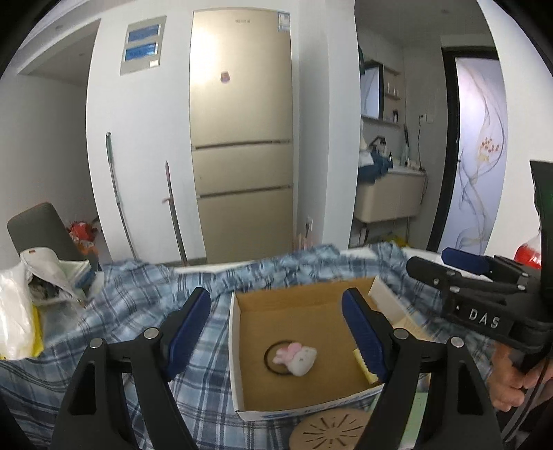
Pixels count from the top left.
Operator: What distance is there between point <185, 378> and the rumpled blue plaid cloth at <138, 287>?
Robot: 20.4 centimetres.
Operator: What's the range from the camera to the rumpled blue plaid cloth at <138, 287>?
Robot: 32.3 centimetres.
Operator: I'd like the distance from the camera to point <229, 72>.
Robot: 79.4 centimetres.
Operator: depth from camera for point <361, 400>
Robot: 17.5 centimetres.
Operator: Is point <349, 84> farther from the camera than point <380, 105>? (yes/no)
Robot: No.
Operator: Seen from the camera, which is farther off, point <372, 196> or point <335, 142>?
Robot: Point <372, 196>.
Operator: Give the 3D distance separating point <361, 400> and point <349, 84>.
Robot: 146.5 centimetres.
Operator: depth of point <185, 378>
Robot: 20.0 centimetres.
